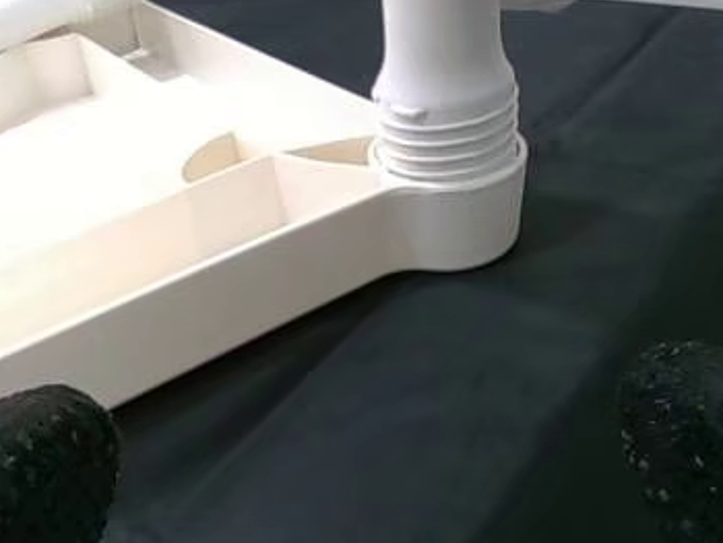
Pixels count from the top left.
[request] Work out how far the spot at pixel (135,184) is from the camera's viewpoint. I need it in centimeters.
[reply] ~36.8 cm
[request] How far is the spot at pixel (135,184) located from the spot at pixel (515,238)? I need it in centimeters.
[reply] ~16.4 cm
[request] hey which is further back, the spot at pixel (9,407) or the spot at pixel (114,190)
[reply] the spot at pixel (114,190)
[request] For this image, determine the depth of the spot at pixel (651,261). I need it in centimeters.
[reply] ~33.0 cm
